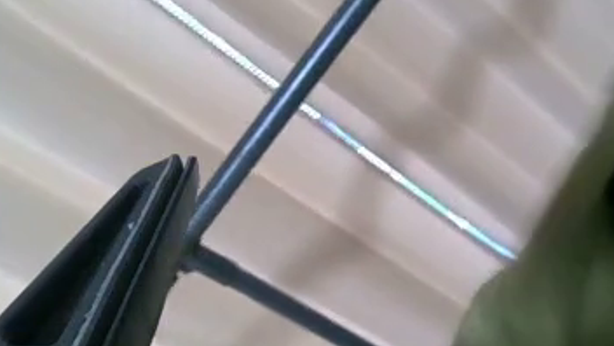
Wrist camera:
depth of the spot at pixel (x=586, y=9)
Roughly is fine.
65 cm.
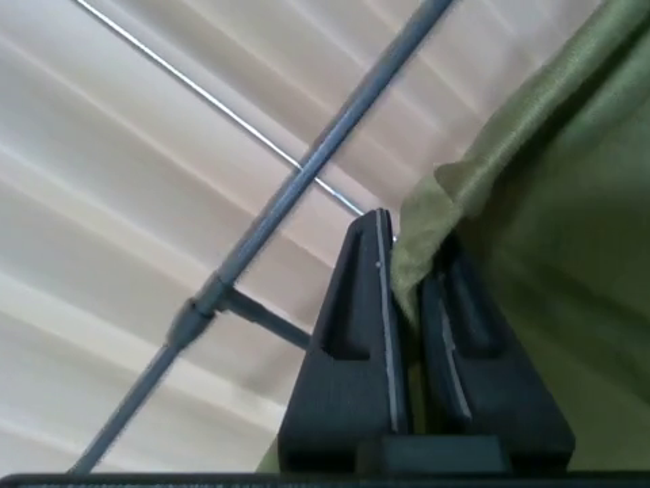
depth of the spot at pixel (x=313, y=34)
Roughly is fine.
54 cm.
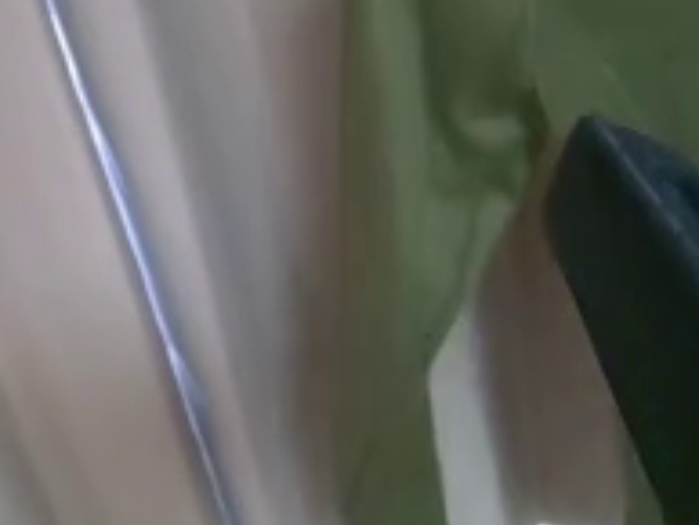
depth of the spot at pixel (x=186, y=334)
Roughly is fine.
71 cm.
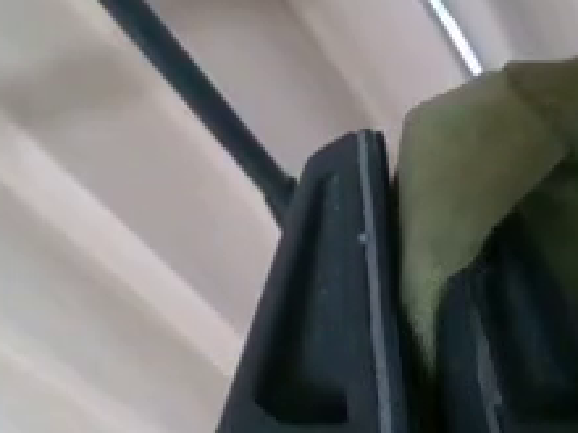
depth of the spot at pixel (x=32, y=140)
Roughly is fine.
72 cm.
